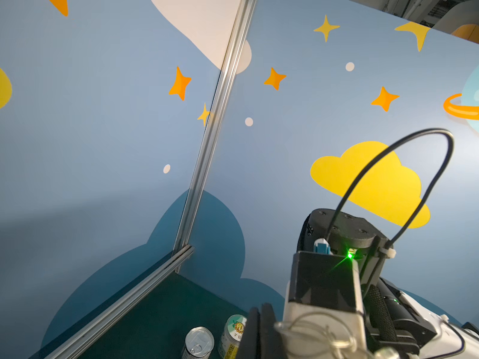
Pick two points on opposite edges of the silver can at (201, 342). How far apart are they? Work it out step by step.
Real size ≈ 7.4 cm
Edge pixels: (185, 342), (214, 342)
Apparent size = 214 - 185 = 29 px
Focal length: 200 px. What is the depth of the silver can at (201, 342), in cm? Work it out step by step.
Depth = focal length * real size / apparent size = 200 * 7.4 / 29 = 51.0 cm
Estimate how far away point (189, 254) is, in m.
0.72
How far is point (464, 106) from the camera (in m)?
0.50
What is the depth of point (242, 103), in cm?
59.5
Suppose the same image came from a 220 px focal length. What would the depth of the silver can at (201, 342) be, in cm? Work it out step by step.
Depth = focal length * real size / apparent size = 220 * 7.4 / 29 = 56.1 cm
